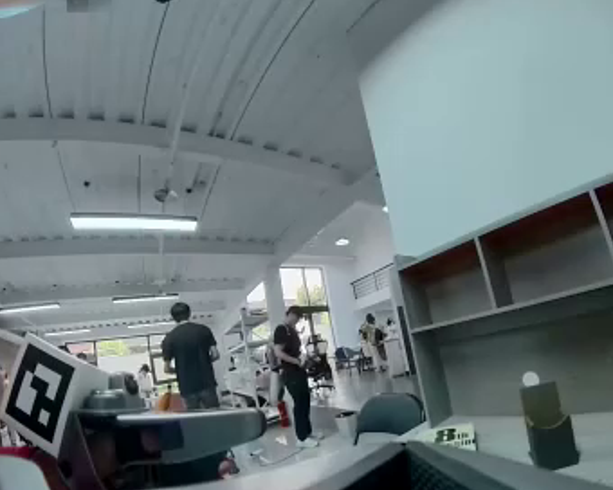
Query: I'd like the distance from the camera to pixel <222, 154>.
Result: The camera is 2368 mm from pixel <222, 154>.
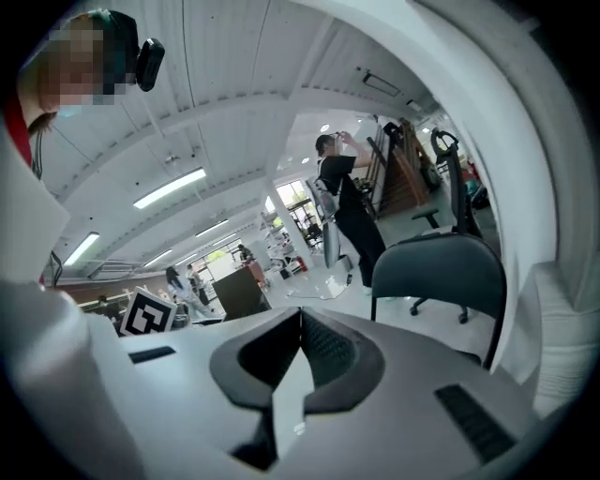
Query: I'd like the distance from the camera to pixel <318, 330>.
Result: The camera is 80 mm from pixel <318, 330>.
